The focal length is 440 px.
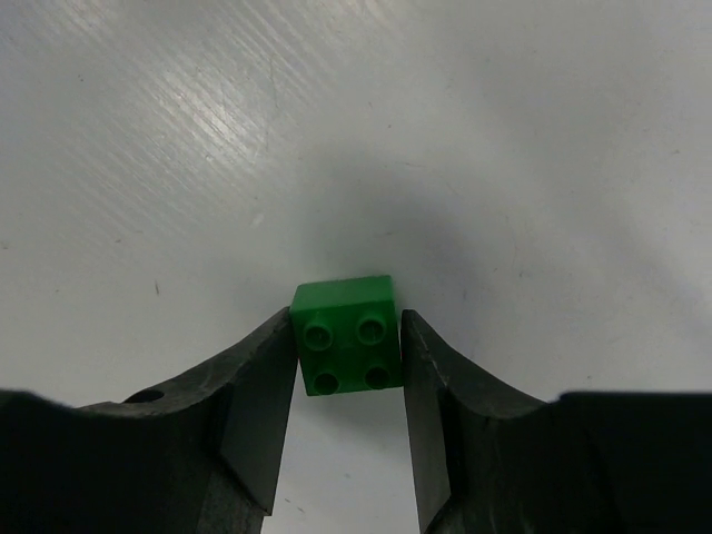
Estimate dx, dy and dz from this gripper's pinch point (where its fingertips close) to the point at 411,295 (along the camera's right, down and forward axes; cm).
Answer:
(2.1, -0.8, 0.1)

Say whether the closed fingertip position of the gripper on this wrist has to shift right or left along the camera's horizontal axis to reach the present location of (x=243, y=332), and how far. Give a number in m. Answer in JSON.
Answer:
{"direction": "left", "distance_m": 0.038}

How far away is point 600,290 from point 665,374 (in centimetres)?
4.6

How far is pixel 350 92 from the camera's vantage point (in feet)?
0.419

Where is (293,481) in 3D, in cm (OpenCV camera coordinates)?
(-3.0, 9.0, 18.1)

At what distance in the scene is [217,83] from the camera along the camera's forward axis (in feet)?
0.417

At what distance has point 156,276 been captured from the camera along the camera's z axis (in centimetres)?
14.9

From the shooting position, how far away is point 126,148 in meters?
0.134

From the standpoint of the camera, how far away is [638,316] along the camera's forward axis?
0.152m

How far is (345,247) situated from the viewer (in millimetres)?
144

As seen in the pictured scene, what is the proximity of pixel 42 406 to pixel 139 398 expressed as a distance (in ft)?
0.129

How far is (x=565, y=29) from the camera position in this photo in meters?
0.121

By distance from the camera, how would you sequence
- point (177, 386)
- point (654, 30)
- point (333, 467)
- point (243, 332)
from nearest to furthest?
point (177, 386), point (654, 30), point (243, 332), point (333, 467)

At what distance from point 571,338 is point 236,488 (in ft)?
0.407

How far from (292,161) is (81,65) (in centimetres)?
6.6

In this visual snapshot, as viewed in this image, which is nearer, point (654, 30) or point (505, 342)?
point (654, 30)

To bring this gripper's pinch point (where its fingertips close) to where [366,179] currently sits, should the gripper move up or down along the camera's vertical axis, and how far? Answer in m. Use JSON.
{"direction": "up", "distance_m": 0.045}

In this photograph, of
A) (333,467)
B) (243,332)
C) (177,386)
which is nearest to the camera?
(177,386)

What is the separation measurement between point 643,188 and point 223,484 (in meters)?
0.142

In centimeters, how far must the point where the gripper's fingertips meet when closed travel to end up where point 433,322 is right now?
3.0

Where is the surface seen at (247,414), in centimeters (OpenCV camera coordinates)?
(-2.3, 3.0, 8.7)

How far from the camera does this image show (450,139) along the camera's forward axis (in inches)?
5.19

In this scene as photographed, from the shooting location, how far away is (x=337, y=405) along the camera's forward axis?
0.167 metres

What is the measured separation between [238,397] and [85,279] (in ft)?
0.336

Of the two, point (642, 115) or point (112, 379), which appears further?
point (112, 379)

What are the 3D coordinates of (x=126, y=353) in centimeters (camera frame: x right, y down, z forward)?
(-8.8, 3.3, 16.0)

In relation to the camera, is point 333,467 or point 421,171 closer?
point 421,171
